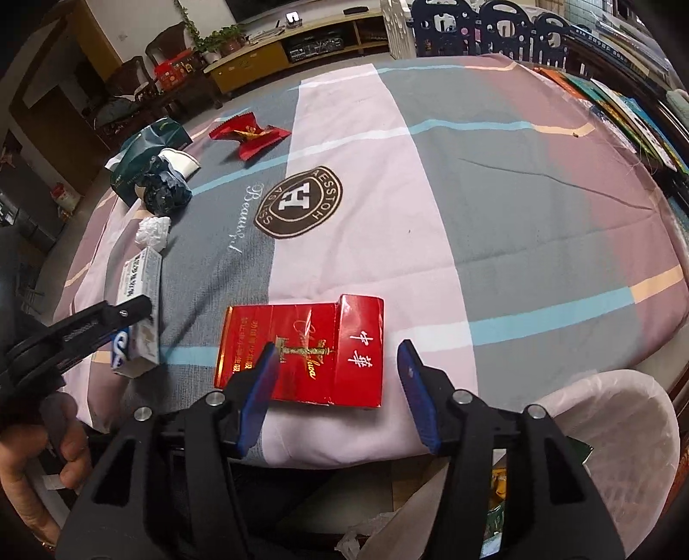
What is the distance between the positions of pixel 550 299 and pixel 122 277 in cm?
37.4

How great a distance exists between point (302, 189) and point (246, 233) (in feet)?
0.213

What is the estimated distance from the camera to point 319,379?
0.131m

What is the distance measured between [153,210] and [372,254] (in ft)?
0.916

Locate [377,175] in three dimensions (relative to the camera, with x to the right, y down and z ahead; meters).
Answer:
(0.031, -0.090, 0.217)

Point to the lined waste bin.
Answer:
[611, 439]

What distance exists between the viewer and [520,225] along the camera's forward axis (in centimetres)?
16.4

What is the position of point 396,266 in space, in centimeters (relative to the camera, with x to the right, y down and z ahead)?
(3.7, -0.9, 17.5)

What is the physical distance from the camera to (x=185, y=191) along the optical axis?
0.274 metres

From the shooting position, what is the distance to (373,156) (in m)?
0.231

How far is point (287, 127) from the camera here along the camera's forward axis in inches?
11.79

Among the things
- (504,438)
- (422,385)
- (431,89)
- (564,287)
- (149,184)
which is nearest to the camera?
(504,438)

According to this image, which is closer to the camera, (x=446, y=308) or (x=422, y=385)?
(x=422, y=385)

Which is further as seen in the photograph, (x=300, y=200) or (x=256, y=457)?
(x=300, y=200)

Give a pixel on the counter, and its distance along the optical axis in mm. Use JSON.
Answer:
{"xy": [516, 215], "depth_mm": 167}

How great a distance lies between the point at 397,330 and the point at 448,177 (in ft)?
0.446

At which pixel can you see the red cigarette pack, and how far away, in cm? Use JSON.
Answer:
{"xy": [301, 349], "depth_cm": 14.1}

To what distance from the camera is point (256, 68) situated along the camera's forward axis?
1554 mm

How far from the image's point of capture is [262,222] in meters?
0.223

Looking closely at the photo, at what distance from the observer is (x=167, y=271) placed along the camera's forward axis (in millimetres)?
234
